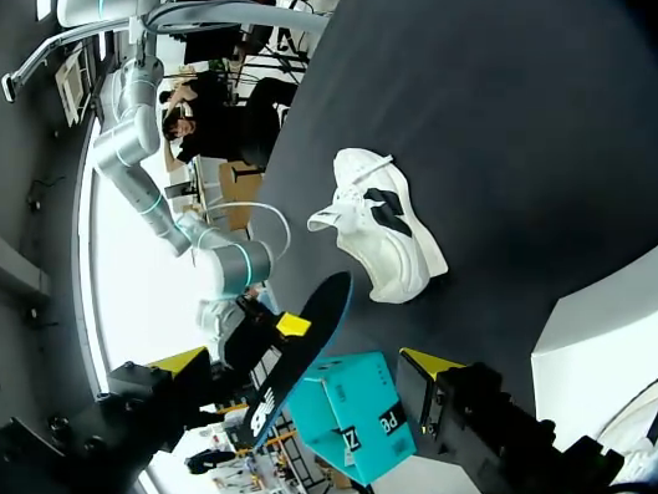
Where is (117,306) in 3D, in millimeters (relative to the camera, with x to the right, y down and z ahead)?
(-2656, 750, 2470)

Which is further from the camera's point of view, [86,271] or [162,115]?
[162,115]

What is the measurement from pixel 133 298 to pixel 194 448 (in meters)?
2.077

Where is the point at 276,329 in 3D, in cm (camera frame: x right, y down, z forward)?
(-7.3, 11.7, 35.6)

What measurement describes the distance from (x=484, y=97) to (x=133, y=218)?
401.6 cm

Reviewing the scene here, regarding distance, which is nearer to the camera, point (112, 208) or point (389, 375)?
point (389, 375)

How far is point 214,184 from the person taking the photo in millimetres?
3197

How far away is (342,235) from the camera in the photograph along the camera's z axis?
40.2 centimetres

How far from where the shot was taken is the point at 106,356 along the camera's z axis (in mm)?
2161

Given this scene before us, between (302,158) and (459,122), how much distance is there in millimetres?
452

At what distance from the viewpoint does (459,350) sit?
1.201ft

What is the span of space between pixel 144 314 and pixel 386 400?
3.239 m

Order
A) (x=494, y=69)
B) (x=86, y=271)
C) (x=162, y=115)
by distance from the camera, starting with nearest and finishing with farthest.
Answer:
(x=494, y=69) < (x=86, y=271) < (x=162, y=115)

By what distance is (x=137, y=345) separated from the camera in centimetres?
242.4

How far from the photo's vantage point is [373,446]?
1.421ft

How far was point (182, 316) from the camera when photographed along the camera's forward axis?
2.805 m

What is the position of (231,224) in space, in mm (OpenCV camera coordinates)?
(-1132, -268, 2930)

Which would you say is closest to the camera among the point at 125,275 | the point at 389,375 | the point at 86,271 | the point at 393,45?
the point at 393,45

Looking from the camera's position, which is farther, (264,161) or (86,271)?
(86,271)

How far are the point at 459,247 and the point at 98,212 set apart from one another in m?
4.299

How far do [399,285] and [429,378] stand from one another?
277 millimetres

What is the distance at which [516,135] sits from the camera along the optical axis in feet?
0.779

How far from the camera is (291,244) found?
84.2 centimetres
